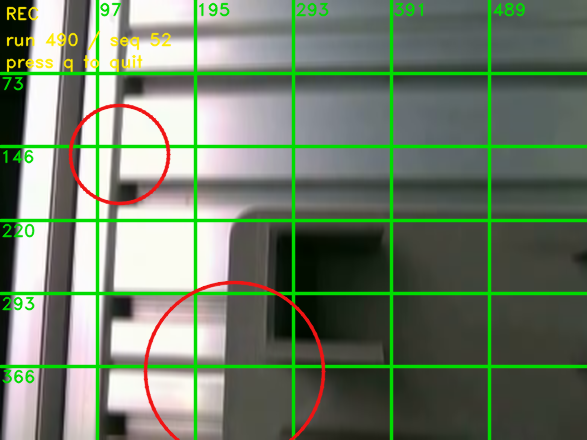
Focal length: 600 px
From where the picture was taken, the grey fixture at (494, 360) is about 190 millimeters away.
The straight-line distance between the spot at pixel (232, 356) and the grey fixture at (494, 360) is 83 millimeters.
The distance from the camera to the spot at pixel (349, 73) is 206 millimeters.
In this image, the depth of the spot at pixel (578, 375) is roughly 190 millimeters.
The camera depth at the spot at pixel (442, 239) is 194 millimeters.
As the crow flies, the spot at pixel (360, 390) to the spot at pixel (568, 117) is 112 millimeters.
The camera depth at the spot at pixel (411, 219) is 194 millimeters.
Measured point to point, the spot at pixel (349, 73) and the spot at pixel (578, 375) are 123 millimeters apart.
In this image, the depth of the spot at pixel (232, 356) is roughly 187 millimeters.
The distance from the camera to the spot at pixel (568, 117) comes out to 203 millimeters.
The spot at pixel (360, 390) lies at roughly 187 millimeters from the camera.
